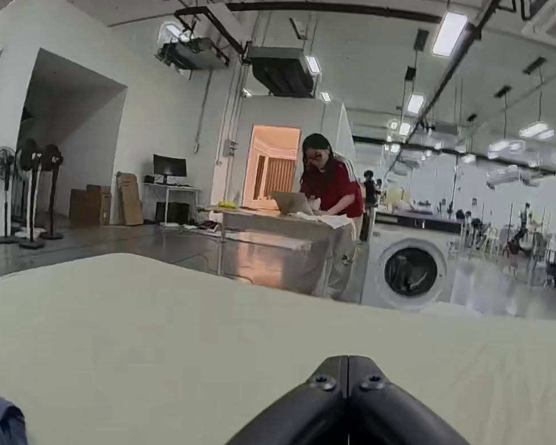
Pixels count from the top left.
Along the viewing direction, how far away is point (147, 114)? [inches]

About 220.6 inches.

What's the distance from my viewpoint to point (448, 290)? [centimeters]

Estimated at 185.8 centimeters.

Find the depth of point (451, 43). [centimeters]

Roughly 373.7 centimeters from the viewpoint.

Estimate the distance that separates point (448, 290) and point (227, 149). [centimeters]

My estimate is 612.0 centimeters.

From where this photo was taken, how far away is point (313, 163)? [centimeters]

Somewhere near 228.3 centimeters.

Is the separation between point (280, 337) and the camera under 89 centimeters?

yes

